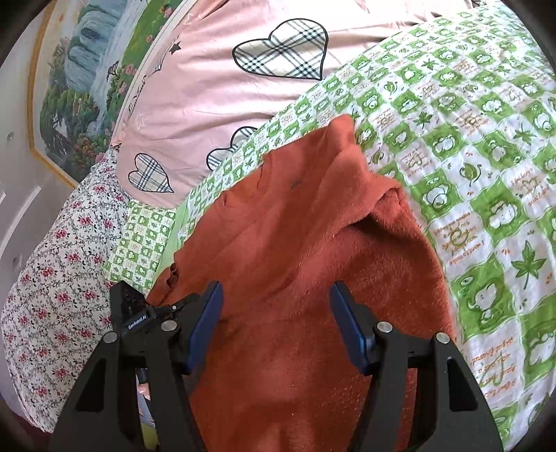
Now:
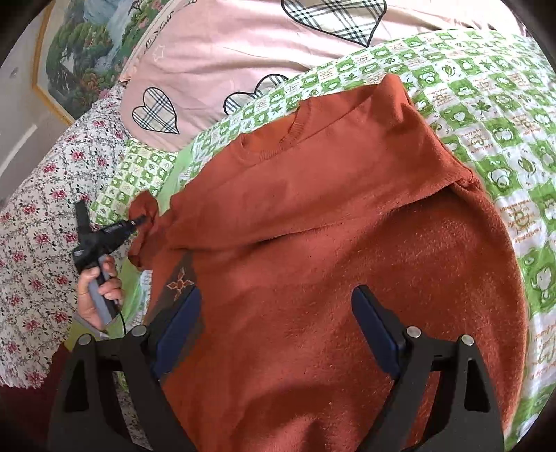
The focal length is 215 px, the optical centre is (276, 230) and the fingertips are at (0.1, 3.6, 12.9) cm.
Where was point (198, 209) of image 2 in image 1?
[196, 264]
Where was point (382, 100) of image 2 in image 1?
[328, 143]
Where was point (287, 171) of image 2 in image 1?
[258, 227]
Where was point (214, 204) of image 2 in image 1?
[209, 258]
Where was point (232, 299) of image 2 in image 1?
[226, 336]
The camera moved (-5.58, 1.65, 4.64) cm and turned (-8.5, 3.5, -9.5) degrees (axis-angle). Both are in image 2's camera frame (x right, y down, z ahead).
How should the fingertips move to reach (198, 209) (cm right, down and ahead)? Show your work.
Same point in image 1: (196, 264)
Lens distortion: too large to triangulate
Estimated depth ~ 33.9 cm
Right of the camera ~ -12.9 cm
Down from the camera ~ -3.4 cm
From the fingertips = (right, down, depth) - fingertips = (-12.9, -3.4, 33.9) - (0.1, 3.6, 12.9) = (-13.0, -7.0, 21.0) cm
Would closing now pinch that exact spot? no
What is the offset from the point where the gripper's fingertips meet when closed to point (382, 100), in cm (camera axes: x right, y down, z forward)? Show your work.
Same point in image 1: (328, 143)
Lens distortion: too large to triangulate
Estimated depth ~ 21.2 cm
Right of the camera ~ 13.5 cm
Down from the camera ~ -16.5 cm
From the fingertips = (right, down, depth) - fingertips = (13.5, -16.5, 21.2) - (0.1, 3.6, 12.9) = (13.4, -20.1, 8.3) cm
Would closing now pinch that exact spot? no
